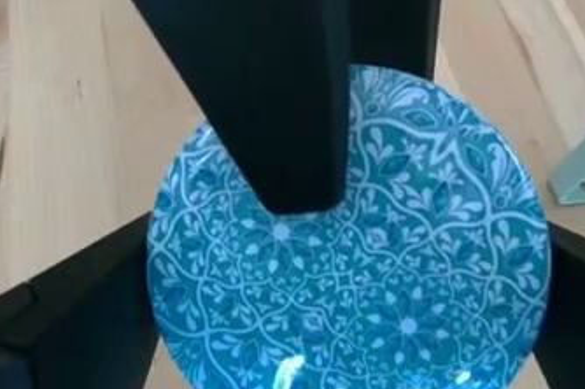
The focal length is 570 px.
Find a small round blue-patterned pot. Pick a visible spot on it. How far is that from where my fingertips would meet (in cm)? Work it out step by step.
Where the fingertips would meet: pixel (346, 237), depth ≈ 10.9 cm
Small round blue-patterned pot: pixel (351, 316), depth ≈ 8.7 cm
Forward = object depth - fingertip depth = 8.7 - 10.9 = -2.2 cm
Right of the fingertips ≈ -0.1 cm
Down from the fingertips ≈ 0.8 cm
Straight-line distance = sqrt(forward^2 + right^2 + down^2) = sqrt((-2.2)^2 + (-0.1)^2 + 0.8^2) = 2.3 cm
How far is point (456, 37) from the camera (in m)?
0.333
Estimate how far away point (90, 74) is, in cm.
29.3
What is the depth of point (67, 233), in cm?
25.3
